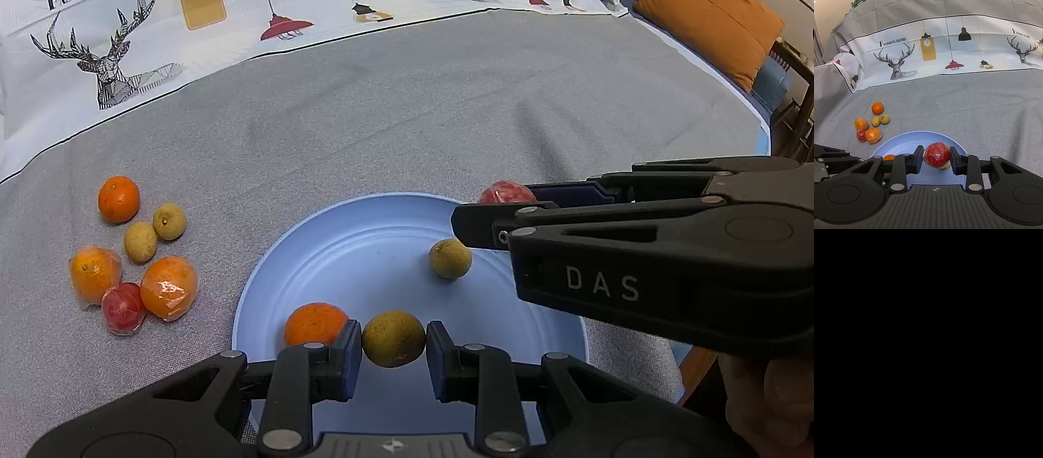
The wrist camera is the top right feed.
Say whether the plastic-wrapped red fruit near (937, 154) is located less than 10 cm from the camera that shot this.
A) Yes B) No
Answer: B
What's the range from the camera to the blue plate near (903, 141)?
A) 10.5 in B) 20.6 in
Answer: A
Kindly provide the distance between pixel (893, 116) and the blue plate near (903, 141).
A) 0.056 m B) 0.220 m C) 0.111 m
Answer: C
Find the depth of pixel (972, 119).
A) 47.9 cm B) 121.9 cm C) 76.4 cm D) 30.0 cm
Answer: D
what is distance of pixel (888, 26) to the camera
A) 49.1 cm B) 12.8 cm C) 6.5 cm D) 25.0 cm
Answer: A
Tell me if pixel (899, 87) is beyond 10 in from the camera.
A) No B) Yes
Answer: B
